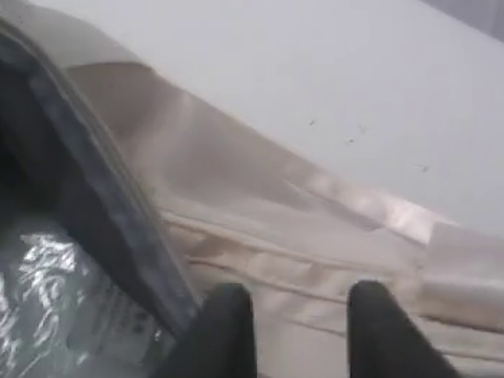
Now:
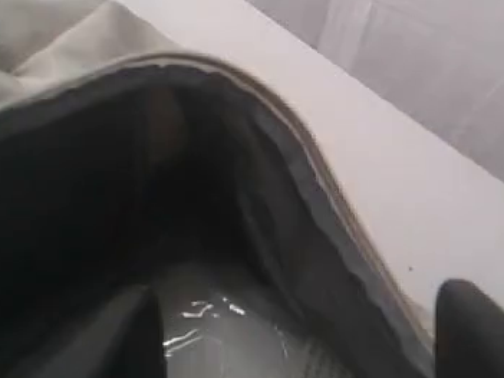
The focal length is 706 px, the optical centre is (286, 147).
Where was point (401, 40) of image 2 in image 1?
out of view
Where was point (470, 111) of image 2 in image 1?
out of view
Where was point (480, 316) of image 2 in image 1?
on the gripper
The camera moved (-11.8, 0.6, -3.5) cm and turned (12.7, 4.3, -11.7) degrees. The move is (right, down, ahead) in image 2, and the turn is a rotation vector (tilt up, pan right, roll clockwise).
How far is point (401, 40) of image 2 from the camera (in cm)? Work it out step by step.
Match in image 1: out of view, so can't triangulate
Depth ≈ 78.8 cm
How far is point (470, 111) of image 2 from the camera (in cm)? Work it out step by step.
Match in image 1: out of view, so can't triangulate
Depth ≈ 74.3 cm
